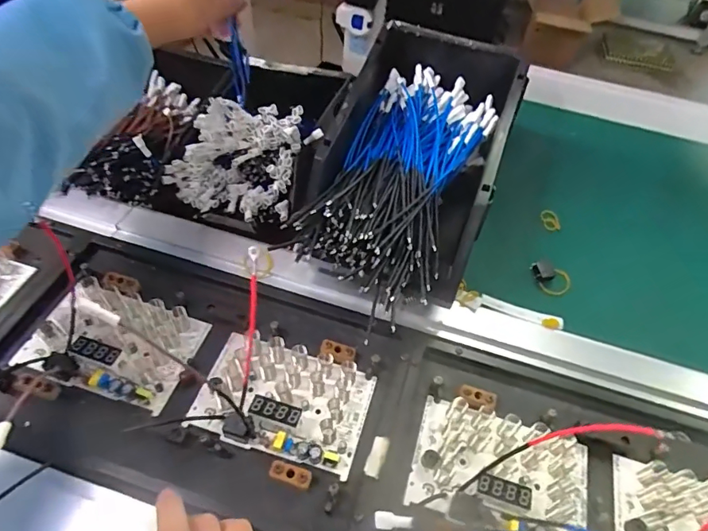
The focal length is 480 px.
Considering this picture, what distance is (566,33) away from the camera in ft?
7.21

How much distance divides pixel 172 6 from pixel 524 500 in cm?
56.5

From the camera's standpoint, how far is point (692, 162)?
58.2cm

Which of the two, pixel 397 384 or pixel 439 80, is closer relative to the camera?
pixel 397 384

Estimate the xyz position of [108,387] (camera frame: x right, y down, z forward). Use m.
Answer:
(-0.199, 0.099, 0.397)

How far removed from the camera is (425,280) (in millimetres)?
416

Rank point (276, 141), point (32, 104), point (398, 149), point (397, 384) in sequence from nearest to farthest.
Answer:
1. point (32, 104)
2. point (397, 384)
3. point (398, 149)
4. point (276, 141)

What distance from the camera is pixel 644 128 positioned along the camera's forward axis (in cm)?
57.9

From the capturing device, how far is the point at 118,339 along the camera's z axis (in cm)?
42.4

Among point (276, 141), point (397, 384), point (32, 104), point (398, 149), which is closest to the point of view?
point (32, 104)

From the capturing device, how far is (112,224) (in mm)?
503

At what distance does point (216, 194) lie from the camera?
0.55 metres

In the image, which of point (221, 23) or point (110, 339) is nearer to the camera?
point (110, 339)

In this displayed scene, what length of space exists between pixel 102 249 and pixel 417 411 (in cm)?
34.6

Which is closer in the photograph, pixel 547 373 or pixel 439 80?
pixel 547 373

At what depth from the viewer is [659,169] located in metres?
0.59

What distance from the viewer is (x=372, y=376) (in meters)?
0.42

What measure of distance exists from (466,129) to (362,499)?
13.99 inches

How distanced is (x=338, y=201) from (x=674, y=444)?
34.3 cm

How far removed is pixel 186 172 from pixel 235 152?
0.211 ft

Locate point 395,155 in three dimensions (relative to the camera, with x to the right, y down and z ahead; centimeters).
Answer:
(4.0, -10.5, 46.0)

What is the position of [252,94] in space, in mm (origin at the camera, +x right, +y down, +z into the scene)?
(-135, -227, 648)

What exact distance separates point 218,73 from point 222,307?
35.4 cm
